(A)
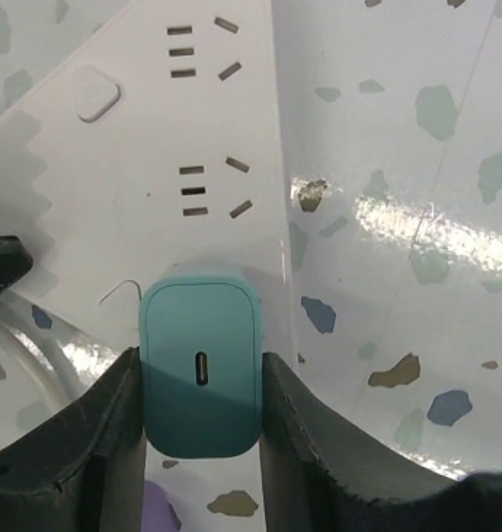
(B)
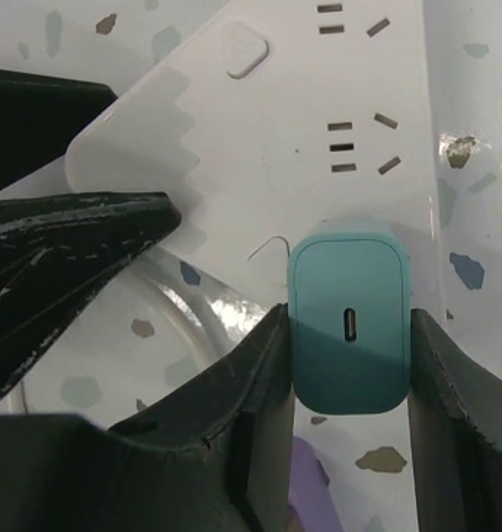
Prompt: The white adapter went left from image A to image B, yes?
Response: No.

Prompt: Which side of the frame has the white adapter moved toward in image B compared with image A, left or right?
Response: Right.

